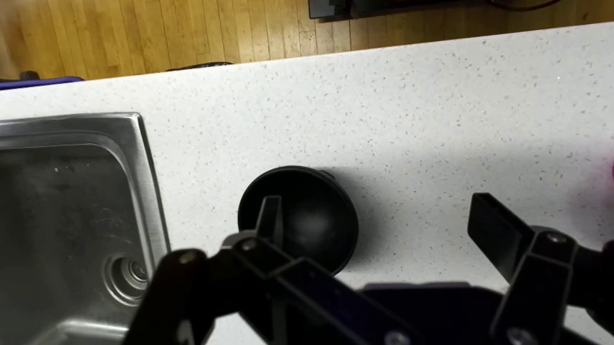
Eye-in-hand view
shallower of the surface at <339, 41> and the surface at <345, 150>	The surface at <345, 150>
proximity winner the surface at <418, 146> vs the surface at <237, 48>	The surface at <418, 146>
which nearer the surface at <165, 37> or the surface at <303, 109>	The surface at <303, 109>
